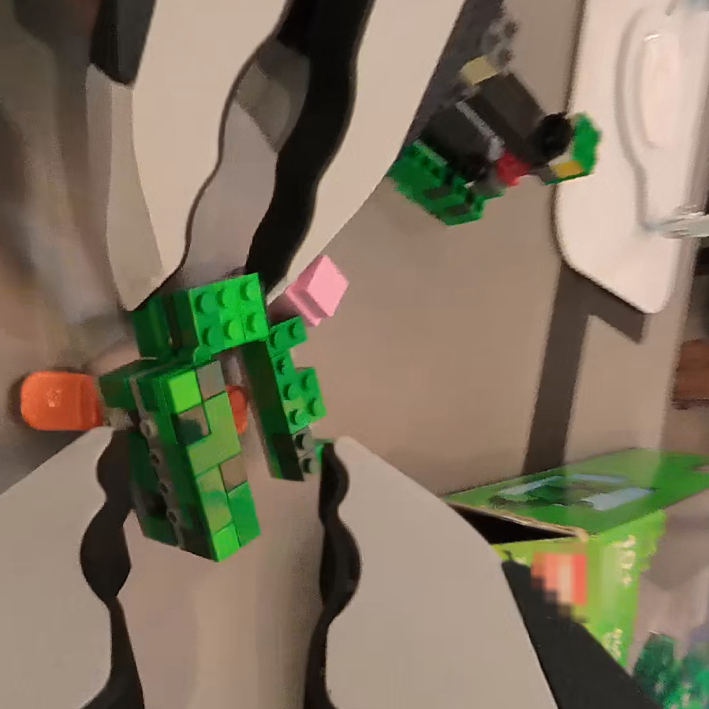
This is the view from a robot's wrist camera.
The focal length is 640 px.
### distance from camera to point (428, 277)? I need it in m. Answer in a sentence.
Judging by eye, point (428, 277) is 0.299 metres from the camera.

### distance from camera to point (701, 39)? I need it in m. Answer in a sentence.
Judging by eye, point (701, 39) is 0.507 metres from the camera.

### distance from camera to point (210, 348)? I need it in m. Answer in a sentence.
Judging by eye, point (210, 348) is 0.155 metres from the camera.

### distance from camera to point (205, 469)? I need it in m. Answer in a sentence.
Judging by eye, point (205, 469) is 0.146 metres from the camera.

### distance from camera to point (191, 584)? I need it in m. Answer in a sentence.
Judging by eye, point (191, 584) is 0.196 metres from the camera.

